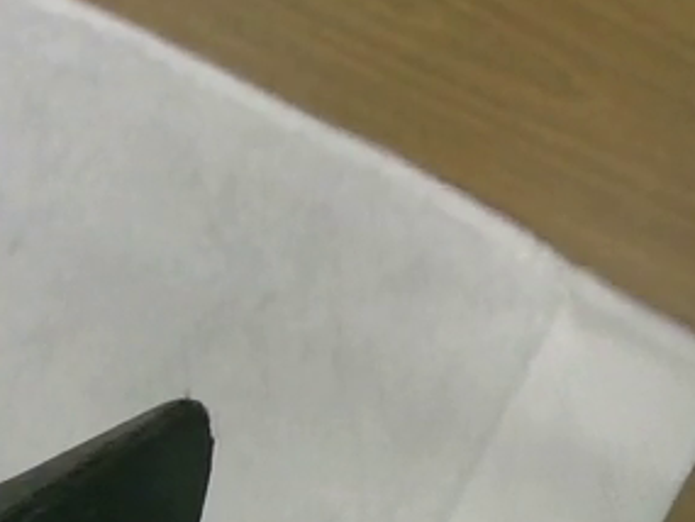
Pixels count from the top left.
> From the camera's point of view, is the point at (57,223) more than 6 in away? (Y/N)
Y
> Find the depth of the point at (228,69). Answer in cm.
38 cm
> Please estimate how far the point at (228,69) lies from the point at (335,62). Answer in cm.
4 cm
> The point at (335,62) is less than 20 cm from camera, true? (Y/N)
N
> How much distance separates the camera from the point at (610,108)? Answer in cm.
37 cm
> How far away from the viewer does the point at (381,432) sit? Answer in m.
0.37 m
